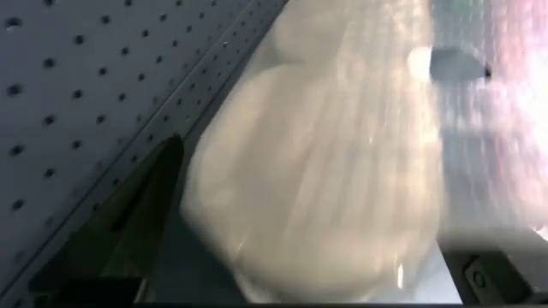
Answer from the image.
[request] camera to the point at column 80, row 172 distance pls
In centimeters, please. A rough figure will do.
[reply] 21 centimeters
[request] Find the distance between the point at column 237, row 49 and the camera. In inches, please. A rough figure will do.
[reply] 14 inches
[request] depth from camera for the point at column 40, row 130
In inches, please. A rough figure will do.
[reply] 7 inches
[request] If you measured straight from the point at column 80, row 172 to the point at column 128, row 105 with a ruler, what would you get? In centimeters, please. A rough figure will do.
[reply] 7 centimeters
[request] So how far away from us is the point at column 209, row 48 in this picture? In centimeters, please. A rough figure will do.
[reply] 32 centimeters
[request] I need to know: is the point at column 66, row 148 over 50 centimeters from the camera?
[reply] No
